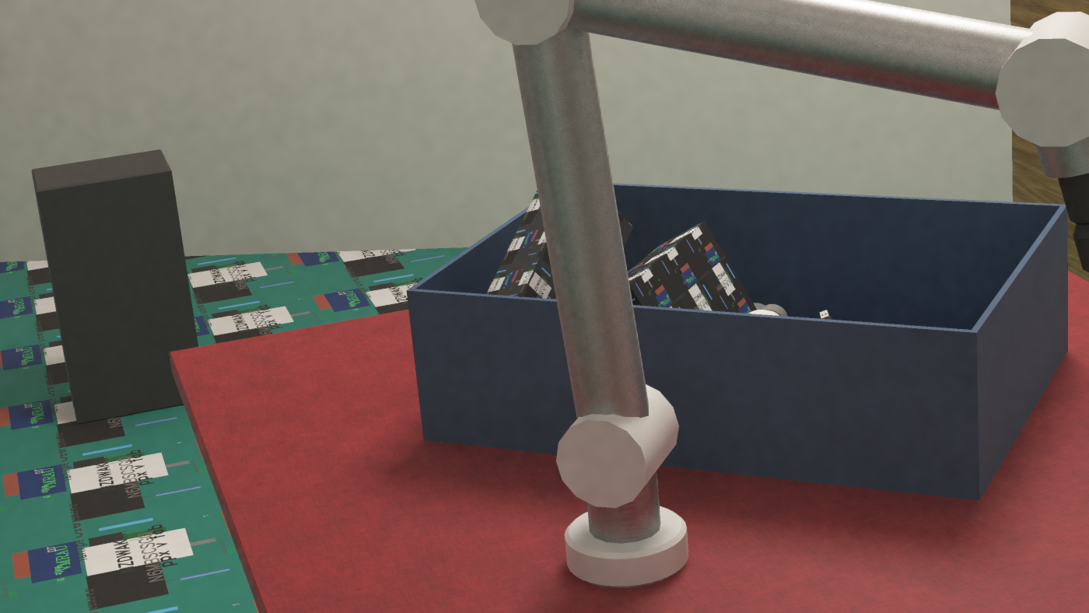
Input: Tell me the distance between the camera and the spot at <447, 394>. Round it. Tell me briefly.
Output: 2.2m, roughly.
Input: Which would the camera see as farther away: the spot at <640, 583> or the spot at <454, 94>? Tell me briefly.
Output: My answer is the spot at <454, 94>.
Input: Let me check the distance from the spot at <454, 94> to the spot at <447, 394>. Round it. Tell me briefly.
Output: My estimate is 3.0m.
